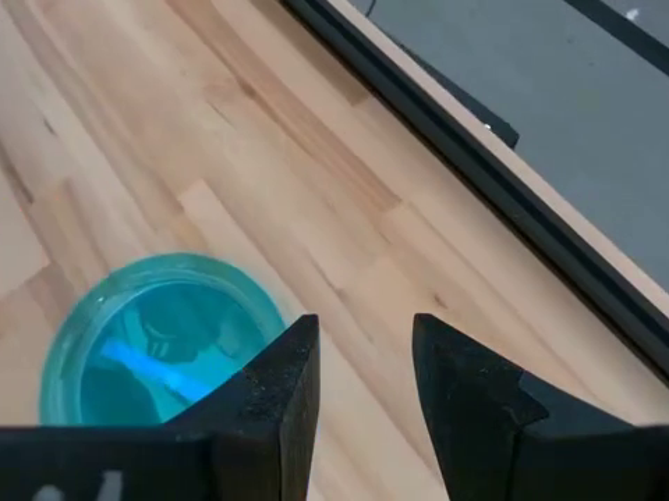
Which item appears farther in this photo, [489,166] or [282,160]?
[282,160]

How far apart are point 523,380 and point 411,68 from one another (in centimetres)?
28.7

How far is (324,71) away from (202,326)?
0.203 metres

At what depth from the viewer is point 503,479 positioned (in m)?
0.064

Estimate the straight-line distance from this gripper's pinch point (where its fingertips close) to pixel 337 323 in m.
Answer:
0.172

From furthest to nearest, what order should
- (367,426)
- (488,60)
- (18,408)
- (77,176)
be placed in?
(488,60) → (77,176) → (18,408) → (367,426)

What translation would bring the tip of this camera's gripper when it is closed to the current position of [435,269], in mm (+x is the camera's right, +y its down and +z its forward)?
(54, -7, 174)

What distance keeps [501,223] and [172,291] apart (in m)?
0.216

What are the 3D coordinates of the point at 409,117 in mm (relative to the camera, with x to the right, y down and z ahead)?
(51, -91, 310)

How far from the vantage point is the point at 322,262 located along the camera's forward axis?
0.956ft

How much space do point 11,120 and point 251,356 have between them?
0.276 meters

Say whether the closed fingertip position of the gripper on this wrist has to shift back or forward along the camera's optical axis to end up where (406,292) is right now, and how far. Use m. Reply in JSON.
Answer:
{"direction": "forward", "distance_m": 0.171}

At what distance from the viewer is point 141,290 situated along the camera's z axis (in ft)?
0.962

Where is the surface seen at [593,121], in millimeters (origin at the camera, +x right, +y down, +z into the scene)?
(689, -343, 1203)

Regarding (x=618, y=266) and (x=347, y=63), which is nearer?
(x=618, y=266)

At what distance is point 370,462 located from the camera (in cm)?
25.3

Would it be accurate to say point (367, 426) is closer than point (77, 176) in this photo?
Yes

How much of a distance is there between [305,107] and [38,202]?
208mm

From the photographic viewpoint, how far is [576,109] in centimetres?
121.8

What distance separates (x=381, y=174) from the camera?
0.306 m

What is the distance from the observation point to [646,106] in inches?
47.44

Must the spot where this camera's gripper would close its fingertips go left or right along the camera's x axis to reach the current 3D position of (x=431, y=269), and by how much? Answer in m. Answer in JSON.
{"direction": "right", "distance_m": 0.051}

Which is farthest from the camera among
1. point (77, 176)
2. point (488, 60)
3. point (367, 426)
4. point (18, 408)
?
point (488, 60)

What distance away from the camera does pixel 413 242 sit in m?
0.290

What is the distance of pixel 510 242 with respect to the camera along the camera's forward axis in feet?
0.931

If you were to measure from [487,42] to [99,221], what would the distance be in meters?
1.301

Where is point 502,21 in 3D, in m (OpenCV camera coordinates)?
(0.494, -0.674, 1.327)
